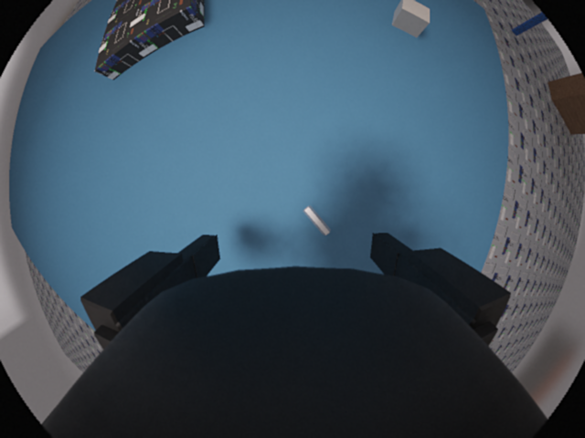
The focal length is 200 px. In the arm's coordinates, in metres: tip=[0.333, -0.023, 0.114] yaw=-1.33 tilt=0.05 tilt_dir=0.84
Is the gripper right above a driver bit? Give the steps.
Driver bit: pixel (316, 220)
Going straight down, the gripper lands at: (296, 230)
Gap right in the picture ≈ 0.018 m
Gap up in the picture ≈ 0.010 m
Picture right, in the arm's axes = (cos(yaw), sin(yaw)) = (cos(-1.33), sin(-1.33)) = (0.238, -0.971)
Picture up, in the arm's axes = (-sin(yaw), cos(yaw)) = (0.971, 0.238)
Move = gap right · picture right + gap up · picture up = 0.018 · (0.238, -0.971) + 0.010 · (0.971, 0.238) = (0.014, -0.015) m
Target = tip + move = (0.333, -0.023) + (0.014, -0.015) = (0.347, -0.038) m
Distance to move = √(0.014² + (-0.015)²) = 0.021 m
Lined up (within 0.02 m)? 0.021 ≥ 0.02, so no
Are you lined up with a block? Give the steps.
Block: pixel (408, 25)
Going straight down, the gripper lands at: (296, 230)
Gap right in the picture ≈ 0.132 m
Gap up in the picture ≈ 0.236 m
Picture right, in the arm's axes = (cos(yaw), sin(yaw)) = (cos(-1.33), sin(-1.33)) = (0.238, -0.971)
Picture up, in the arm's axes = (-sin(yaw), cos(yaw)) = (0.971, 0.238)
Move = gap right · picture right + gap up · picture up = 0.132 · (0.238, -0.971) + 0.236 · (0.971, 0.238) = (0.261, -0.072) m
Target = tip + move = (0.333, -0.023) + (0.261, -0.072) = (0.594, -0.095) m
Distance to move = √(0.261² + (-0.072)²) = 0.271 m
Lined up (within 0.02 m)? 0.271 ≥ 0.02, so no
